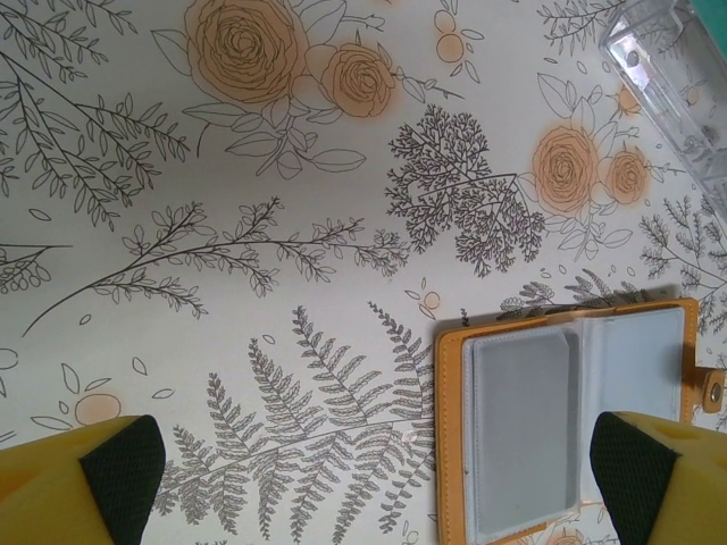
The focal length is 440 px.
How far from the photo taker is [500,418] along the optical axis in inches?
7.55

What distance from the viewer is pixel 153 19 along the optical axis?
137mm

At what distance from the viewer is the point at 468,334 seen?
0.615ft

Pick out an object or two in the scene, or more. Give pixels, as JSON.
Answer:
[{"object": "clear tray", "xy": [678, 92]}]

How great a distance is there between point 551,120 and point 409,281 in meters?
0.10

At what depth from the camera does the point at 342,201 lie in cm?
16.6

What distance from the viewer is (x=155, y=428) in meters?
0.09

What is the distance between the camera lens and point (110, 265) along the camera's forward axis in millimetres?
139

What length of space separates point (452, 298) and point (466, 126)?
0.07 m

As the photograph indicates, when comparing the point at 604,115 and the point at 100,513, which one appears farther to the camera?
the point at 604,115

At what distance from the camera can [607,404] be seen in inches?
8.44

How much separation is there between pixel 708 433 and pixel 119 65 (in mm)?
174

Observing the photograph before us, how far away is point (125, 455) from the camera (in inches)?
3.18

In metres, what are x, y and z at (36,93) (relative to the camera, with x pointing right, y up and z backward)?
(-0.096, 0.052, -0.127)

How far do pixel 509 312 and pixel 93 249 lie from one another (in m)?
0.17

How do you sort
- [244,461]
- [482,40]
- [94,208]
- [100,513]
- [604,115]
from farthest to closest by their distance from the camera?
1. [604,115]
2. [482,40]
3. [244,461]
4. [94,208]
5. [100,513]

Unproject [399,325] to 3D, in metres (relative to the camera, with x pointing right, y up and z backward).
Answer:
(0.013, -0.021, -0.180)

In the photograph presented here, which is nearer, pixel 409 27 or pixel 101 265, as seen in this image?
pixel 101 265
